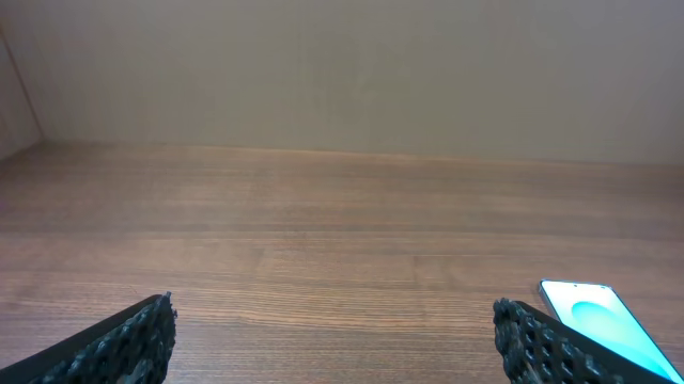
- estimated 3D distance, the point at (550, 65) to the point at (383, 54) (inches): 10.8
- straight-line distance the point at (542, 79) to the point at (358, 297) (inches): 19.2
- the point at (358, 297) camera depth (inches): 13.1
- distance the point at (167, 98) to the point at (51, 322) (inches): 16.3
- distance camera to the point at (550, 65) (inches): 21.9
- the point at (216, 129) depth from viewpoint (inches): 24.6
